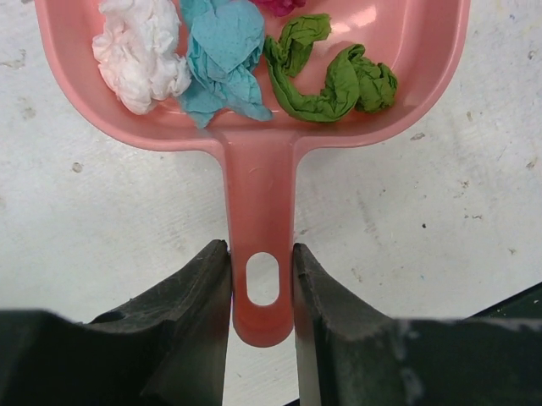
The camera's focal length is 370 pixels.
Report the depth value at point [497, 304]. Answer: about 30.2cm
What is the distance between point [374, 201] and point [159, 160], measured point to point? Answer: about 16.0cm
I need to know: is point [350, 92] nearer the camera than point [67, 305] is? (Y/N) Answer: Y
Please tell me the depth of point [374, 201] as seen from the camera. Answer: about 27.6cm
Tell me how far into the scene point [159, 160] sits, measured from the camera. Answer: about 25.7cm
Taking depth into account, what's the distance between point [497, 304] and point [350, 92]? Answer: about 26.8cm
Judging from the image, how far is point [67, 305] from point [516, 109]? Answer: about 36.7cm
